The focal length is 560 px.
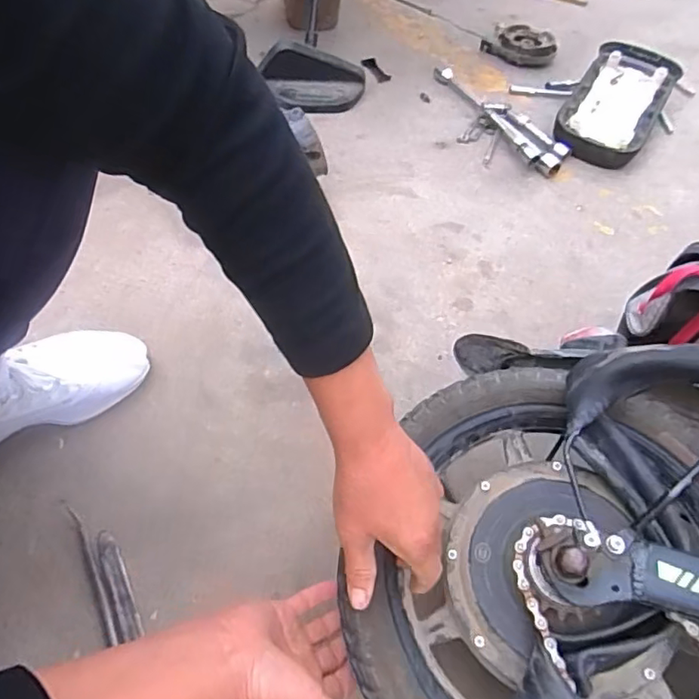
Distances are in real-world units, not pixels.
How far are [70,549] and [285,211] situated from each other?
43.1 cm

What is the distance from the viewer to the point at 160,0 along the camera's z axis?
23.0 centimetres

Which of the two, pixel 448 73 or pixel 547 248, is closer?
pixel 547 248

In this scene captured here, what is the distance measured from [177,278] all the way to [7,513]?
1.084 feet

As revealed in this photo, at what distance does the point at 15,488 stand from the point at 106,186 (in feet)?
1.465

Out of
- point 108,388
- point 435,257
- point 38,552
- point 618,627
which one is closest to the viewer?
point 618,627

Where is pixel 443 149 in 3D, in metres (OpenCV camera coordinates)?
(0.162, -0.346, 0.947)

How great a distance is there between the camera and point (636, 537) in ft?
1.298

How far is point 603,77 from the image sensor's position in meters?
1.036

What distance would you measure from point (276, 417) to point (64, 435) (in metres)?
0.227

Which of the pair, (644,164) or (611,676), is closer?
(611,676)

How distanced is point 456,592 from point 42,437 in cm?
44.4

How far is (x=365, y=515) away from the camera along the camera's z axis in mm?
376

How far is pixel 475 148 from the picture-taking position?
95.4 centimetres

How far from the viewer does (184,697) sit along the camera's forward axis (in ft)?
1.118

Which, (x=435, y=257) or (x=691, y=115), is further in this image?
(x=691, y=115)

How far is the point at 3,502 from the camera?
0.557 m

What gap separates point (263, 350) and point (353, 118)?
0.518 metres

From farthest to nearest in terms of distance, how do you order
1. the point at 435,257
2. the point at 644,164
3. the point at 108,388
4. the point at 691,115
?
the point at 691,115
the point at 644,164
the point at 435,257
the point at 108,388

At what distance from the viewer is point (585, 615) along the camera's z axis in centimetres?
40.6

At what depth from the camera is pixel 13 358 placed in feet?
1.771

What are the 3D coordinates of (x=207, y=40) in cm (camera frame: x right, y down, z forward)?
(-6.6, -14.4, 25.0)

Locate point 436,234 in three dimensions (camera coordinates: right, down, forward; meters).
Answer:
(0.129, -0.173, 0.825)
